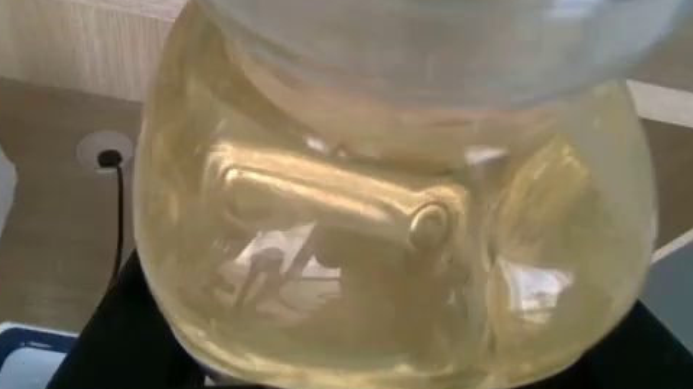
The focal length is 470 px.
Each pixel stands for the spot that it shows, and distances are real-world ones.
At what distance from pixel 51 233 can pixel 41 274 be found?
1.69 inches

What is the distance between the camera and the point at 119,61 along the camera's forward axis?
1.549 feet

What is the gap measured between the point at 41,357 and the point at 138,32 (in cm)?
30.9

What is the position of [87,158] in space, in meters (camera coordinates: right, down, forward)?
(-0.279, -0.039, 0.483)

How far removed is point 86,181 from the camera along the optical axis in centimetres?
47.2

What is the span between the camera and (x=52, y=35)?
0.443 metres

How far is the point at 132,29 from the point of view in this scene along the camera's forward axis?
17.50 inches

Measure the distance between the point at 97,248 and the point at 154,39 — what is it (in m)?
0.216

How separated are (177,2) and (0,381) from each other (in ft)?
0.909

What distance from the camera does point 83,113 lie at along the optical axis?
1.650 ft

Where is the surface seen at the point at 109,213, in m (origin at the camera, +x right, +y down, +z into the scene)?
(-0.242, 0.019, 0.459)

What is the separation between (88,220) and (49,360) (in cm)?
17.0

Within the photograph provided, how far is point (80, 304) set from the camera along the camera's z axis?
40.1 cm

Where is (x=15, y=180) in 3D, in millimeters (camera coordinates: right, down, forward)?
(-333, -15, 441)

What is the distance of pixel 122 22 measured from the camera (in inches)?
17.26

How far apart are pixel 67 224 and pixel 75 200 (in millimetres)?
30

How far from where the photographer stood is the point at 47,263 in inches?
16.22

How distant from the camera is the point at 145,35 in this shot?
45.2 cm
